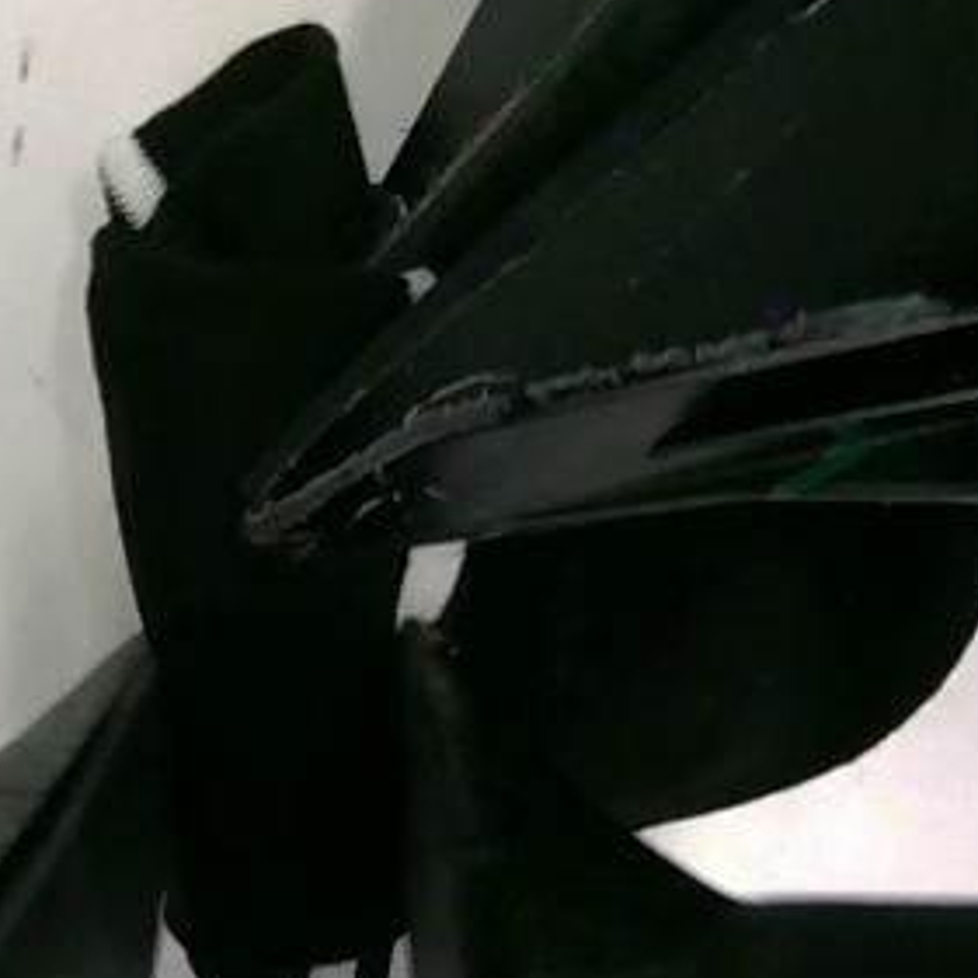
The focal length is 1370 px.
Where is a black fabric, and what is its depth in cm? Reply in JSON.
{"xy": [231, 308], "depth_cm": 12.6}
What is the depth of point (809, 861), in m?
0.174
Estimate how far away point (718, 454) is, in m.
0.110
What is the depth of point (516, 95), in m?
0.104
